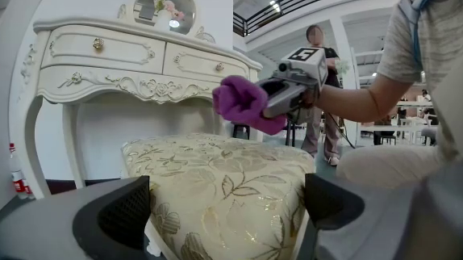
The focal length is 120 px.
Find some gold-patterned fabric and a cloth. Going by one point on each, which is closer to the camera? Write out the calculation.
Gold-patterned fabric: at (228, 211), depth ~ 6.5 cm
Cloth: at (239, 100), depth ~ 13.7 cm
Depths: 6.5 < 13.7
Closer to the camera: gold-patterned fabric
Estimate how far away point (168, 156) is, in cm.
14.8
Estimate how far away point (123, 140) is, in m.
0.55
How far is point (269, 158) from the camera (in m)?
0.15
